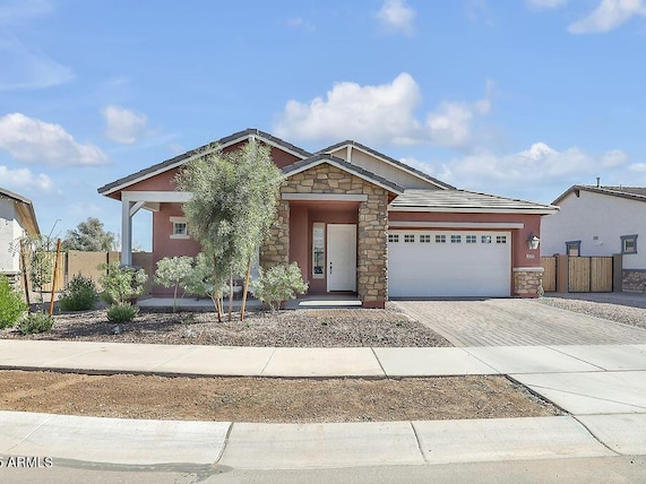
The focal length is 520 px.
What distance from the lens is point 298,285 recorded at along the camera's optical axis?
1351 cm

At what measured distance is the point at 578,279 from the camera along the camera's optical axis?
2395 cm

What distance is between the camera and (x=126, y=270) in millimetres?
14324

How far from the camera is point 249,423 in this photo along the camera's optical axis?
5.95 meters

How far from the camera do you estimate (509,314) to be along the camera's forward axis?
14852 millimetres

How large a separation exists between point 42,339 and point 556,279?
69.2ft

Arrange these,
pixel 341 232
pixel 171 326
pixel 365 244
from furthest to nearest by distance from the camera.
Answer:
pixel 341 232, pixel 365 244, pixel 171 326

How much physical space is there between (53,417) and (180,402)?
1.43 meters

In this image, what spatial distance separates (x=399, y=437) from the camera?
18.4ft

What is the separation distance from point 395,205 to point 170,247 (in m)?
7.91

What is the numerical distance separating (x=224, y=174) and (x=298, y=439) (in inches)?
284

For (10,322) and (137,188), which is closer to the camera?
(10,322)

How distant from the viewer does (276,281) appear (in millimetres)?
13334

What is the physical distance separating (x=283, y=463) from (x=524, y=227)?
54.7ft

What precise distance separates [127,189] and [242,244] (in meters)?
6.15

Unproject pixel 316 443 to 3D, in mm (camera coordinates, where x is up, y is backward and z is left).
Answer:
(-2108, -5439, 71)

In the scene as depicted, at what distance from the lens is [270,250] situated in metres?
14.6

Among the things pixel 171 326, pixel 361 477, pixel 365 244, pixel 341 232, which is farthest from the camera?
pixel 341 232

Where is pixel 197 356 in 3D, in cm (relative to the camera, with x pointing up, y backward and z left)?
(-198, -904, 217)

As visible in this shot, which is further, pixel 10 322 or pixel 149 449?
pixel 10 322

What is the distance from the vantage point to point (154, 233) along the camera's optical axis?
1761 centimetres

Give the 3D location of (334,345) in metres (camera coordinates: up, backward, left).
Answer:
(-2.01, -10.11, -0.22)
